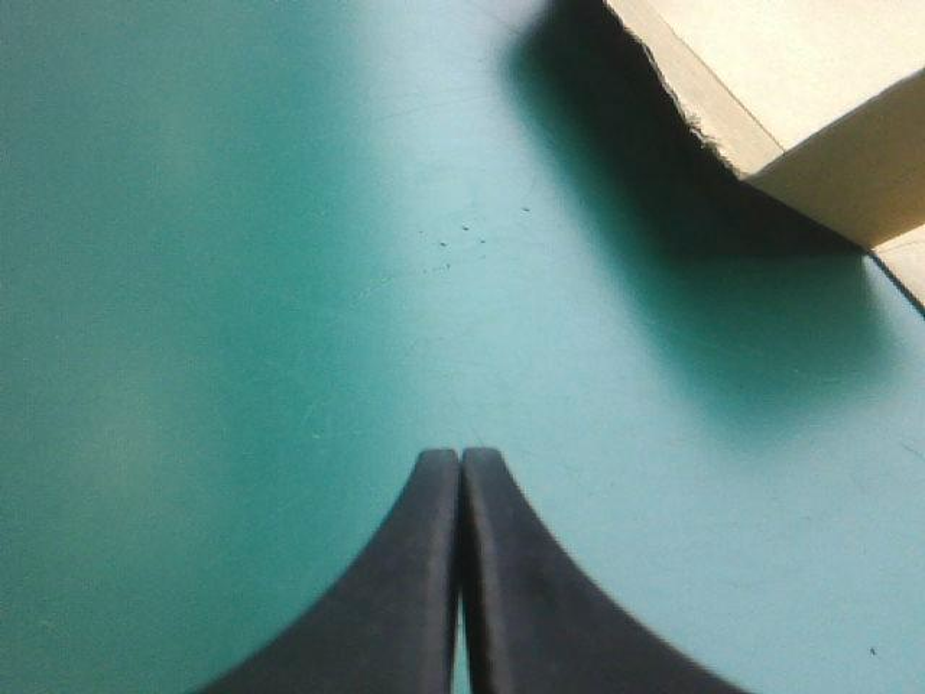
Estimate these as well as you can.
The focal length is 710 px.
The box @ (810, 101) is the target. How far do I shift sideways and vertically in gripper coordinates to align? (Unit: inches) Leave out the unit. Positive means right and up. 6.6, 1.7
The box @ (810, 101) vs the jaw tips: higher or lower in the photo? higher
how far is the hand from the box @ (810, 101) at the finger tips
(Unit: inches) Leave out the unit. 11.9
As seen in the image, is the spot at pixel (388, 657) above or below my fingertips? below
